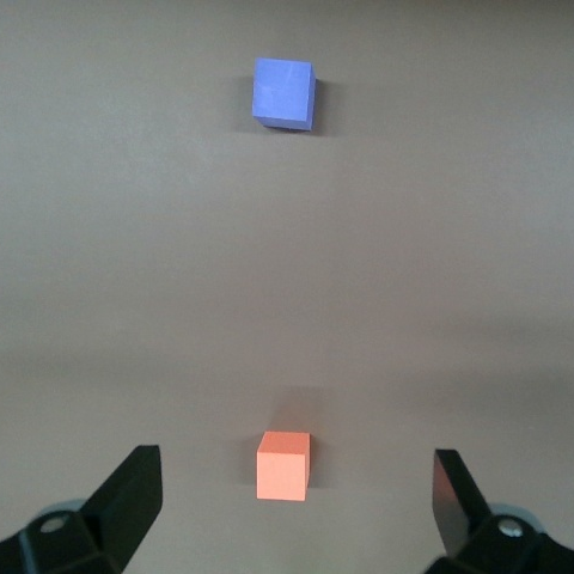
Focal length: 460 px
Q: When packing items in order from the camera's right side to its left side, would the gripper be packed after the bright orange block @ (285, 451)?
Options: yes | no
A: no
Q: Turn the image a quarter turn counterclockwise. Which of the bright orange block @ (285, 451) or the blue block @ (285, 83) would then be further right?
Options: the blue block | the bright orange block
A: the bright orange block
